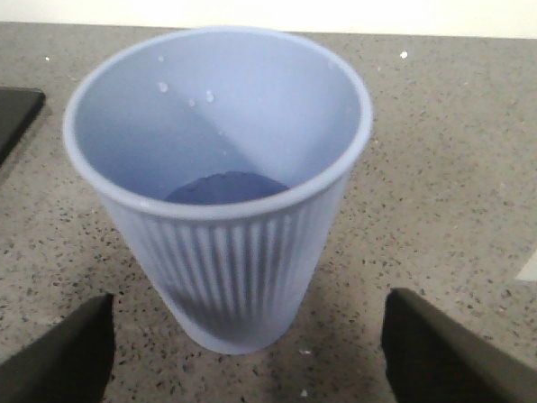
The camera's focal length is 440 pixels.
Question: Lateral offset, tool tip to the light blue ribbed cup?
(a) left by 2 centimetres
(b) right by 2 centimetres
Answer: a

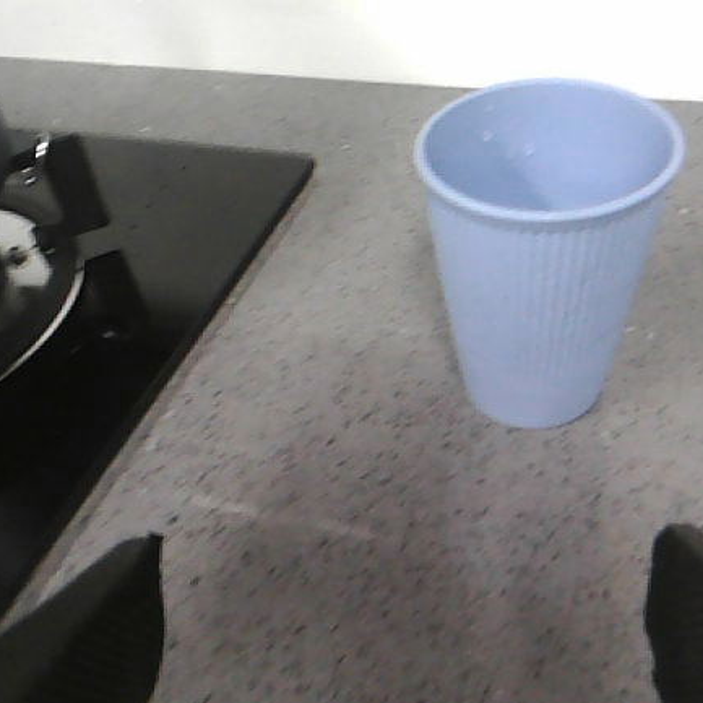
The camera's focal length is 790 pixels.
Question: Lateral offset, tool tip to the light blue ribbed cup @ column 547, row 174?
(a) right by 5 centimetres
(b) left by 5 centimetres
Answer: a

